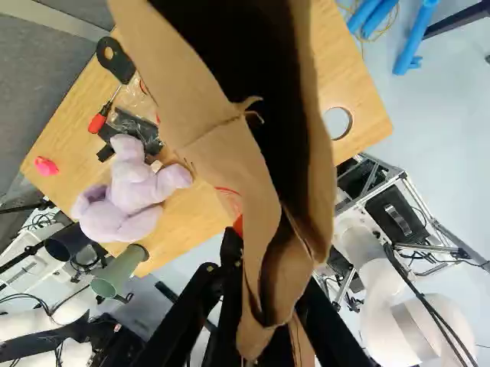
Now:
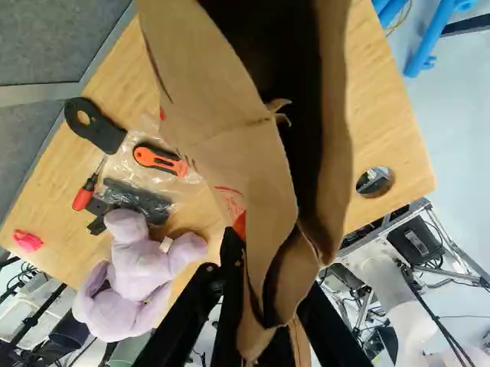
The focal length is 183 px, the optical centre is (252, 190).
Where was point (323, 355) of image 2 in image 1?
on the gripper
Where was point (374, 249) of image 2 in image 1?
[352, 218]
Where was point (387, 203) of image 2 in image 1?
[348, 146]
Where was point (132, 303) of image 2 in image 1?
[121, 213]
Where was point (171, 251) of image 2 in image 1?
[160, 174]
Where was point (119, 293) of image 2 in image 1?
[112, 202]
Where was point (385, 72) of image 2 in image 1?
[333, 22]
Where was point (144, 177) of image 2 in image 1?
[147, 107]
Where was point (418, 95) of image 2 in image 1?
[408, 93]
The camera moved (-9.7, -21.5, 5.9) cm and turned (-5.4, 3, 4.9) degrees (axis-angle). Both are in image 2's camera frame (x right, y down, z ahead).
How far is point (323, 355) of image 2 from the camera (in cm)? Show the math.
Match in image 1: it moves with the camera, so can't triangulate
Estimated depth ≈ 9.1 cm
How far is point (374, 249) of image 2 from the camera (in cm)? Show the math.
Match in image 1: (352, 218)
Lens distortion: small
Corrected for the turn = (352, 218) rotated by (5.4, -3, -4.9) degrees = (340, 192)
Shift in y = 192 - 249 = -57 px
Pixels from centre = 192 - 190 = 2 px
Depth = (focal length × move down - pixels from centre × move ahead) / shift = (183 × (-21.5) - 2 × 5.9) / (-57) = (-3934.5 - 11.8) / (-57) = -3946.3 / (-57) = 69.2 cm
